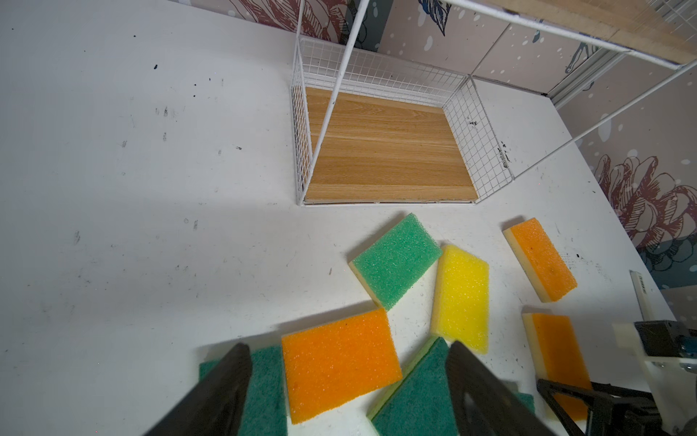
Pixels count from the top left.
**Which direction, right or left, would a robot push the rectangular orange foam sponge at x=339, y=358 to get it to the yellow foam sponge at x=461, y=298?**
right

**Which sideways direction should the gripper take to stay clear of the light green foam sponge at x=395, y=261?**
left

